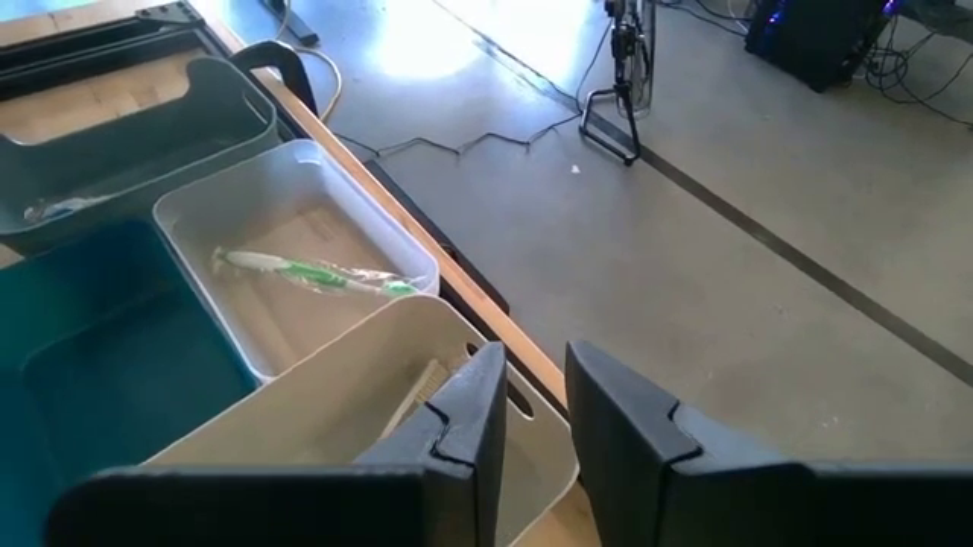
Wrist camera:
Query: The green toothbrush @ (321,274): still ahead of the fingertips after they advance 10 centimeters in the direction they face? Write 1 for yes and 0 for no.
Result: 1
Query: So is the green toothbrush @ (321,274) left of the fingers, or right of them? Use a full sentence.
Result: Horizontally, the green toothbrush @ (321,274) is offset from the gripper to the left.
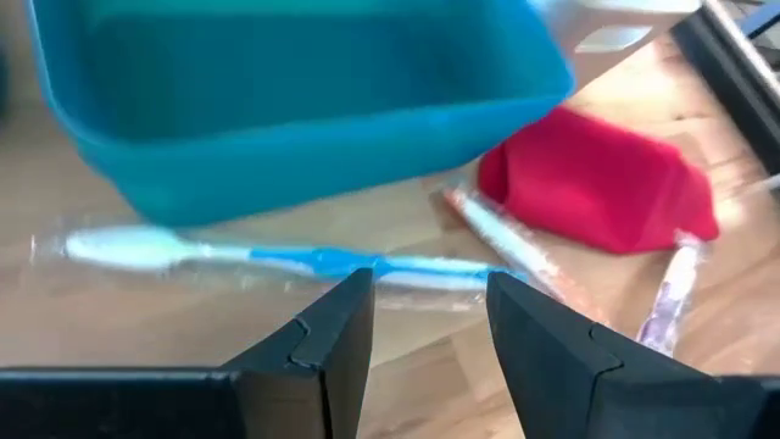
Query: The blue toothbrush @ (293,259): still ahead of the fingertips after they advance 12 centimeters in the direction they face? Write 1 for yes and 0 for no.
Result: 0
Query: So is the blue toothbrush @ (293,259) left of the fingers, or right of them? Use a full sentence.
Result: Horizontally, the blue toothbrush @ (293,259) is offset from the gripper to the left.
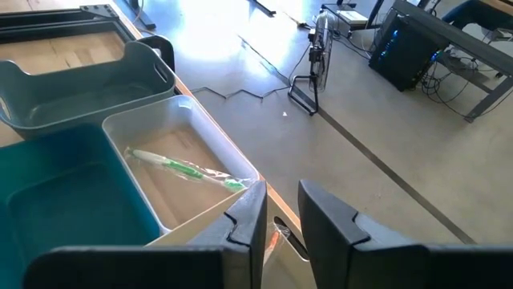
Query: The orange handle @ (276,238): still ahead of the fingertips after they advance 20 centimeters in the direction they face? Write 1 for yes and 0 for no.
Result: 0
